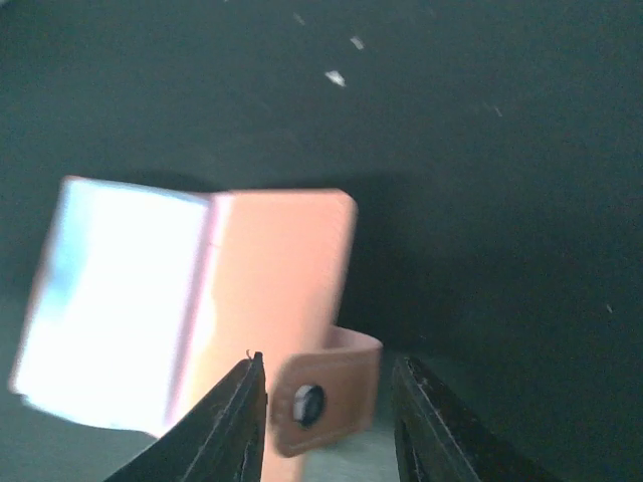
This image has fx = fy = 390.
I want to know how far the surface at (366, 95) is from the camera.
I'd estimate 164 millimeters.
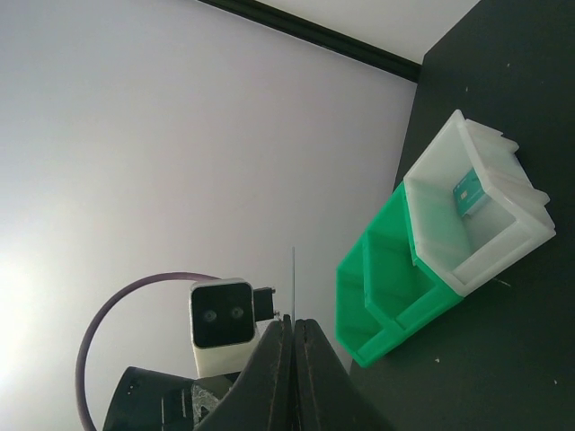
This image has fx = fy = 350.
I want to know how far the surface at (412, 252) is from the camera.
I'd estimate 416 millimeters.
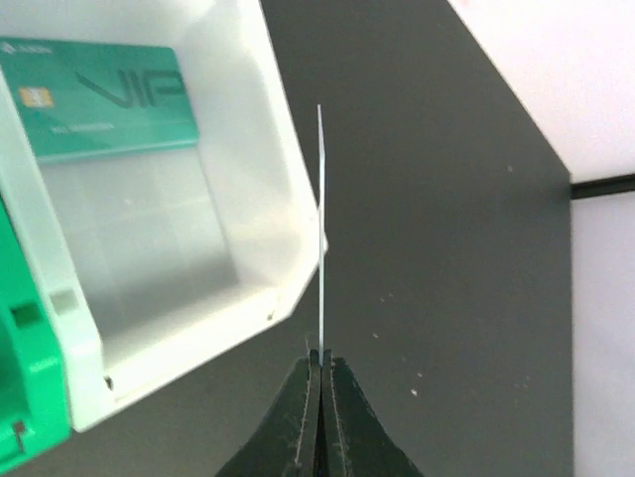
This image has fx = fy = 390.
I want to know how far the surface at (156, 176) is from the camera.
I'd estimate 215 millimeters.
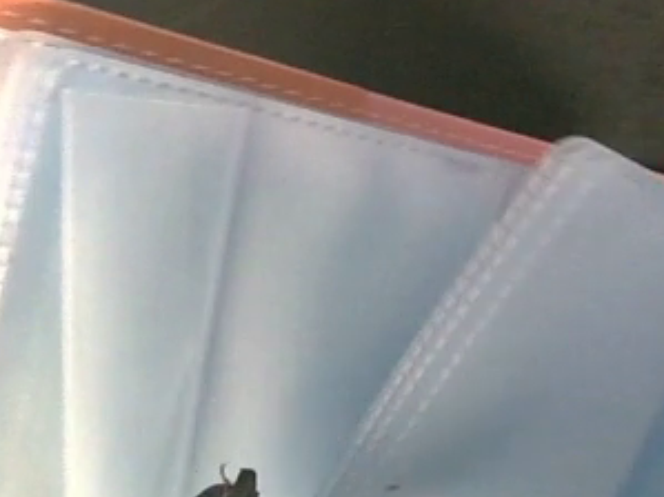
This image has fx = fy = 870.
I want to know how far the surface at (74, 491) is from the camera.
I'd estimate 107 millimeters.
